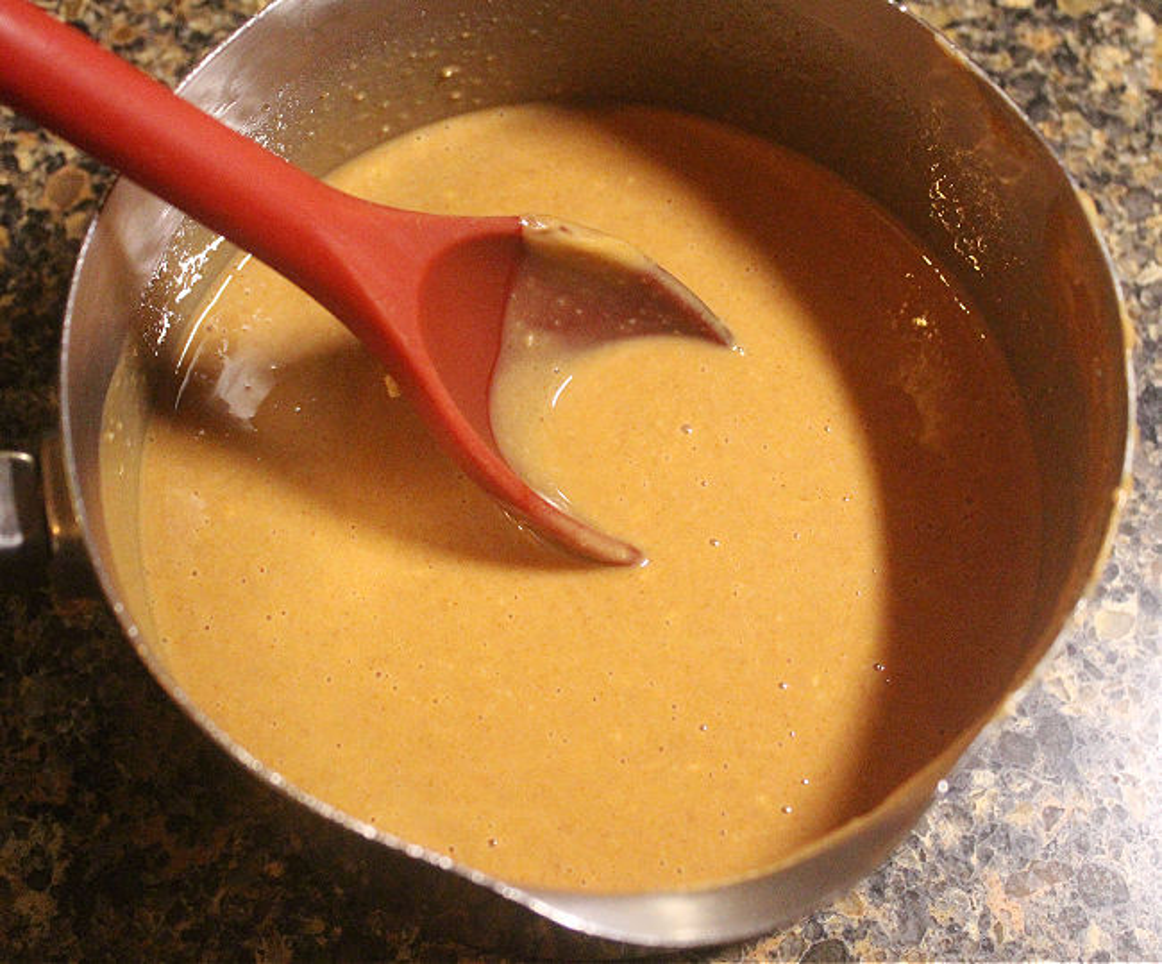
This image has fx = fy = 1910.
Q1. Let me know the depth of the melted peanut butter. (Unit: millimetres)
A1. 329 millimetres from the camera.

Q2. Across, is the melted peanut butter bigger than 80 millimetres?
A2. yes

